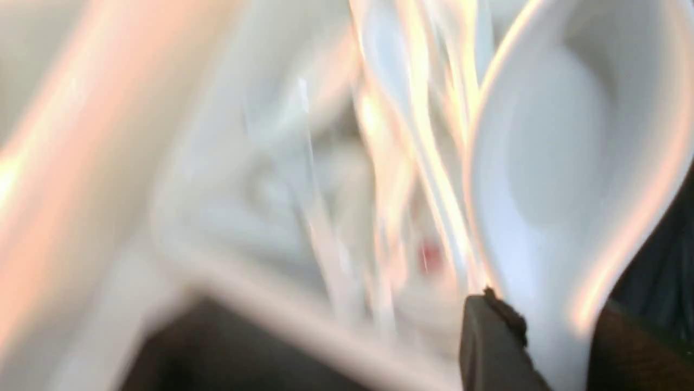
- What depth does the camera see the spot at pixel 120,305 at? (Unit: m)
- Its depth is about 0.370 meters.
- What's the depth of the spot at pixel 44,34 in this frame? (Unit: m)
- I'd say 0.439 meters.
- In terms of distance from the camera, by what margin does the spot at pixel 438,27 exceed the spot at pixel 547,296? (Unit: m)
- Estimated 0.182 meters.
- Calculate the distance from the spot at pixel 44,34 to the spot at pixel 289,212. (Unit: m)
- Best guess: 0.303 meters.
